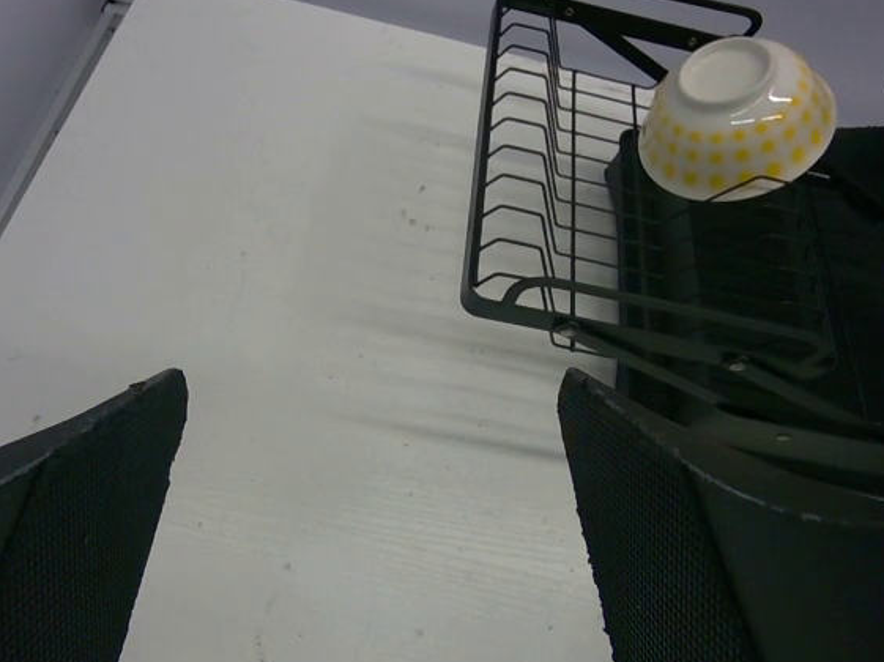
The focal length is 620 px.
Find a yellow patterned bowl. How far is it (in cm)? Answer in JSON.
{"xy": [741, 119], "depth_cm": 36.9}
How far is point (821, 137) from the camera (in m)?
0.38
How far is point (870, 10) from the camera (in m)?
0.58
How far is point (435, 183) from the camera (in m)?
0.55
